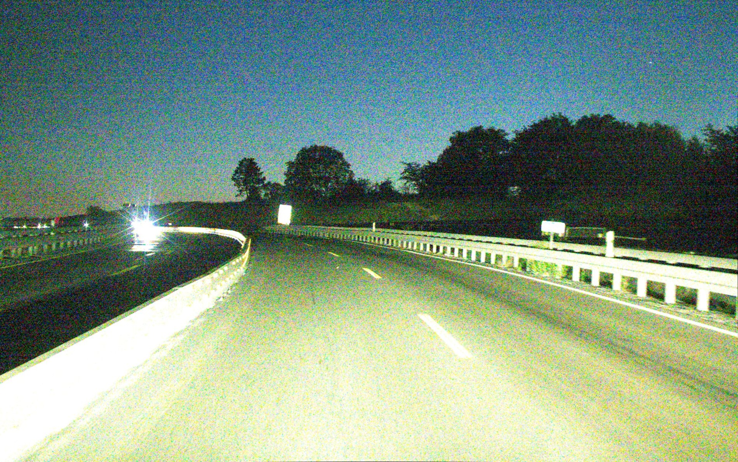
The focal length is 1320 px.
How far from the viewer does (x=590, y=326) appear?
59.0ft

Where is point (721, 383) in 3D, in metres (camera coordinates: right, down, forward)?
(3.25, 1.43, 12.06)

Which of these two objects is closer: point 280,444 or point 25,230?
point 280,444

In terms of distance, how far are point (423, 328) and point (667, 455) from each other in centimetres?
908

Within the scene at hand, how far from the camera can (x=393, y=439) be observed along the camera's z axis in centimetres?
889

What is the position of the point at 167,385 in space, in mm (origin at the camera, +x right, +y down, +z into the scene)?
(-1744, 1378, 11501)

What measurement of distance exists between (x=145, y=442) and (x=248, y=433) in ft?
2.41

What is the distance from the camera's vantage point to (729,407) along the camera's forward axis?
10.5 meters

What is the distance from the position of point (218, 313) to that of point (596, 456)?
1195 centimetres

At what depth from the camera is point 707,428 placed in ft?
31.3

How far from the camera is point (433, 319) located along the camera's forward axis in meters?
18.9

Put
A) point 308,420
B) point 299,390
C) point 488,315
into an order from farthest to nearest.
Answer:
point 488,315, point 299,390, point 308,420

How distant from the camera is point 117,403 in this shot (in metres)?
10.4

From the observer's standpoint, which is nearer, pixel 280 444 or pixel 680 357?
pixel 280 444

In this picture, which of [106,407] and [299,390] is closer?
[106,407]

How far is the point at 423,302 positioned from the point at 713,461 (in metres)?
14.1

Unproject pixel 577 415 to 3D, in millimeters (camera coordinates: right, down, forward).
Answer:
(1607, 1429, 10006)

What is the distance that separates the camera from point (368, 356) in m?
14.1

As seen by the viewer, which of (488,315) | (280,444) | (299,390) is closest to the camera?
(280,444)

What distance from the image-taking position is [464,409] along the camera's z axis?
1030cm

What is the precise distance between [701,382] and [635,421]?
2.52 meters

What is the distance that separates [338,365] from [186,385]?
1.99 metres

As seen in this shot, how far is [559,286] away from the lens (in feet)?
91.2
